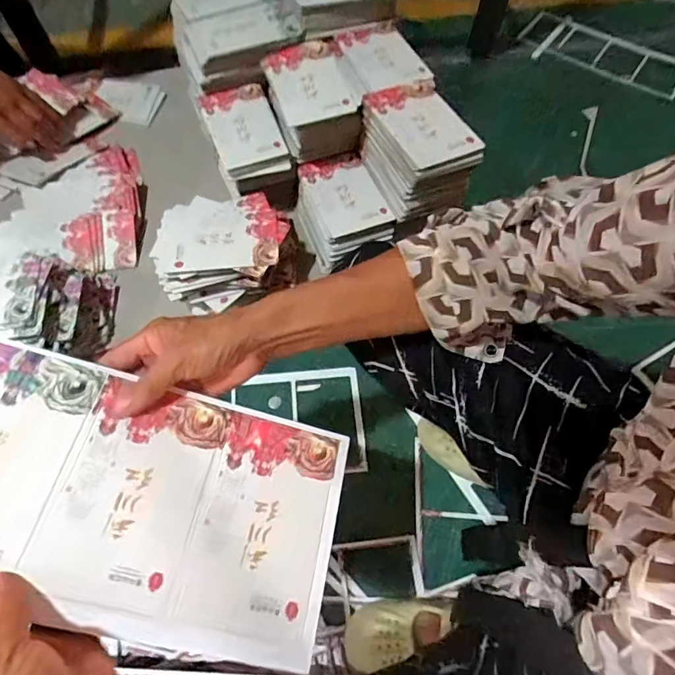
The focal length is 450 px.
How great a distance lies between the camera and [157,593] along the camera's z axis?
11.68 inches

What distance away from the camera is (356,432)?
67.8 centimetres

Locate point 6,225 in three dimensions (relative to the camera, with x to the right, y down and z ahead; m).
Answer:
(-0.468, -0.160, 0.609)

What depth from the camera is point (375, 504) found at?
25.40 inches

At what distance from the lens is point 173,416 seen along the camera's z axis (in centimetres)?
33.8

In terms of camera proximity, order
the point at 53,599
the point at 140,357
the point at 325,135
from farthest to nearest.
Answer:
the point at 325,135 → the point at 140,357 → the point at 53,599

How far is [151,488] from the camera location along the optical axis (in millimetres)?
317

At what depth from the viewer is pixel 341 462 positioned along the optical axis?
368 millimetres

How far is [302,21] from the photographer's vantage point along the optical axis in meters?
0.580

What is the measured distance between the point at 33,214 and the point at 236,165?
318 millimetres

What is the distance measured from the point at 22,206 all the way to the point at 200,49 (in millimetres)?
350

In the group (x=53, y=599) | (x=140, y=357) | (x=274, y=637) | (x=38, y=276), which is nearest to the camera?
(x=53, y=599)

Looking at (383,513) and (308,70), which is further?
(383,513)

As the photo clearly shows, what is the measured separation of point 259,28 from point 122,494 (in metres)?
0.604

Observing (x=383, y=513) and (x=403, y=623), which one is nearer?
(x=403, y=623)

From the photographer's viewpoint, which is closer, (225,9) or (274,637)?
(274,637)

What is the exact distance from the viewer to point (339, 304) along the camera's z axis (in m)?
0.344

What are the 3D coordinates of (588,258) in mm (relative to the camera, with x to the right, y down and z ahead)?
(156, -50, 281)

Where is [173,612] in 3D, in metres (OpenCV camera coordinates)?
(-0.107, 0.178, 0.296)

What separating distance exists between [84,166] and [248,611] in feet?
2.194

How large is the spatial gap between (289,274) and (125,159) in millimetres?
365

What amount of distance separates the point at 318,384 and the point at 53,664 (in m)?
0.495

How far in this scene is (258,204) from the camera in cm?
57.3
